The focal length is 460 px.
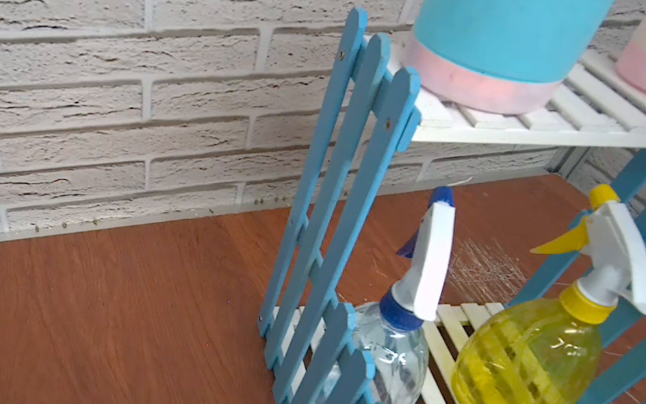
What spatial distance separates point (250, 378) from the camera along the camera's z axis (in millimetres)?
434

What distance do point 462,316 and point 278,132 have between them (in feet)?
0.997

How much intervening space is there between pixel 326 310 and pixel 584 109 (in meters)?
0.185

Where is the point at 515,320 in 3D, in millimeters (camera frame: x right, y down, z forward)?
(157, 100, 447)

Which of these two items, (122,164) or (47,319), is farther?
(122,164)

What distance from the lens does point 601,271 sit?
40.9 cm

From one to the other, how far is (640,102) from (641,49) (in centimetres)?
3.4

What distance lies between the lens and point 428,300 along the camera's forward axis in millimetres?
319

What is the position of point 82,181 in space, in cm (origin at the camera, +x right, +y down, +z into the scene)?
(-29.3, -2.7, 52.2)

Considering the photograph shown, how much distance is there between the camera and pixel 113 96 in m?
0.491

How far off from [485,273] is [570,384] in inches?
9.19

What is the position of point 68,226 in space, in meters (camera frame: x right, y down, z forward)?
(-0.324, 0.025, 0.536)

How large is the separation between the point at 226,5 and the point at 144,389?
377mm

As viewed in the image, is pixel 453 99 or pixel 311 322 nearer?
pixel 453 99

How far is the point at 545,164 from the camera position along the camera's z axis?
3.083 feet

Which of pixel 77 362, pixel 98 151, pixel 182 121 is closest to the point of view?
pixel 77 362

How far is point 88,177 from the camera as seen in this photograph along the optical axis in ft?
1.719

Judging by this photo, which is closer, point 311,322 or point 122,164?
point 311,322

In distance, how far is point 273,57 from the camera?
570mm

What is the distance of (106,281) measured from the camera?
46.9 centimetres

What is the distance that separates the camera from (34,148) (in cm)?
47.0

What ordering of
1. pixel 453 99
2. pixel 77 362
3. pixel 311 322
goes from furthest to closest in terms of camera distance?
pixel 77 362, pixel 311 322, pixel 453 99

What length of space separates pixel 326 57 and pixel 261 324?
313 millimetres
